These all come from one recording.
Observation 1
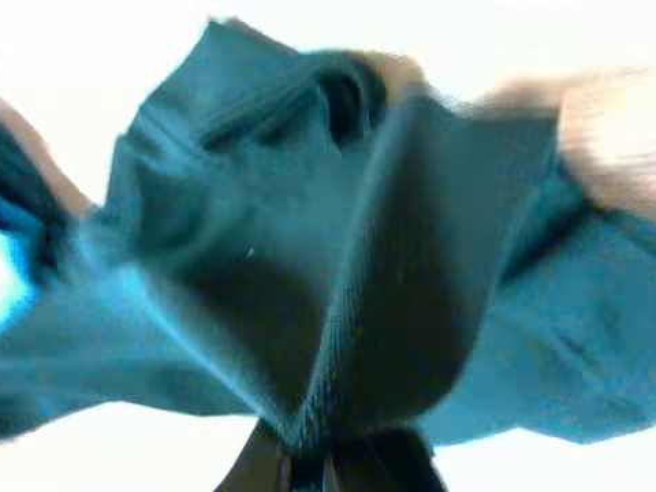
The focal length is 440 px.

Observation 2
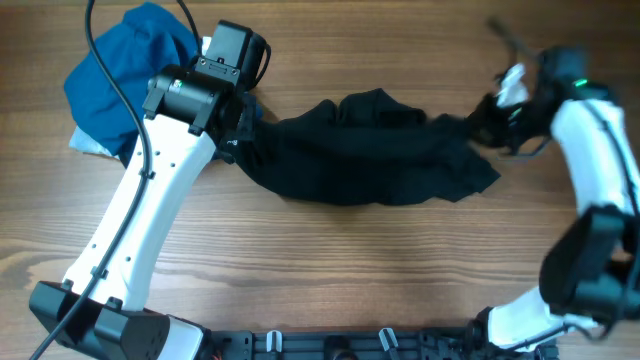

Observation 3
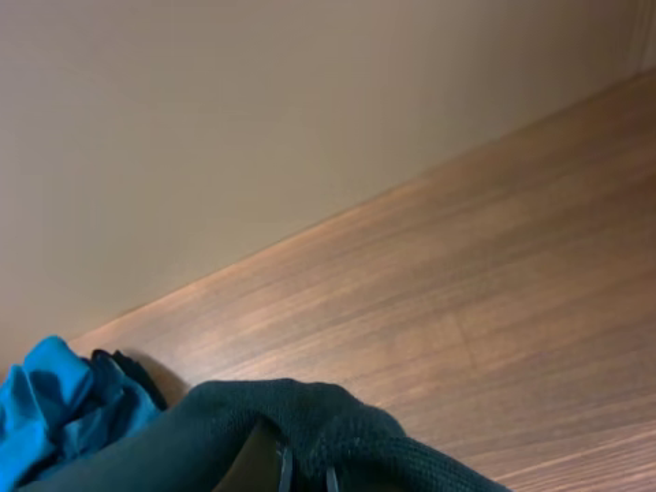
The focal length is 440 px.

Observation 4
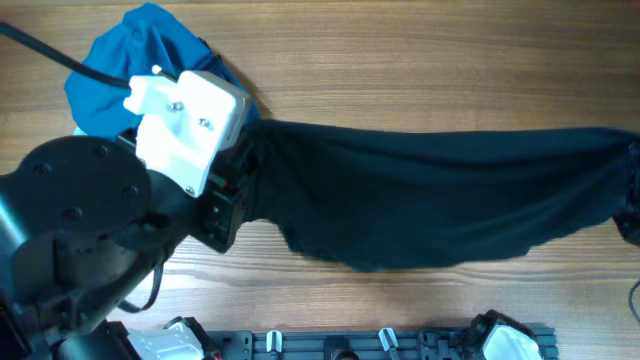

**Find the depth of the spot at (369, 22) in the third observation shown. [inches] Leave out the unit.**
23.7

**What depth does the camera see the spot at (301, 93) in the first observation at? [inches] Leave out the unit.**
8.6

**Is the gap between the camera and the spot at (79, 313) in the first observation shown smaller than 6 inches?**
no

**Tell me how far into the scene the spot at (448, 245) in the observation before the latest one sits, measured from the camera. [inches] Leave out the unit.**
28.3

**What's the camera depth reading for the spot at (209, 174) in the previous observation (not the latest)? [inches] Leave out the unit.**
28.6

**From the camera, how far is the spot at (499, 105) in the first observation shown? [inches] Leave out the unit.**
7.1

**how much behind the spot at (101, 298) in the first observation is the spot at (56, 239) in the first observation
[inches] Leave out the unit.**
3.7

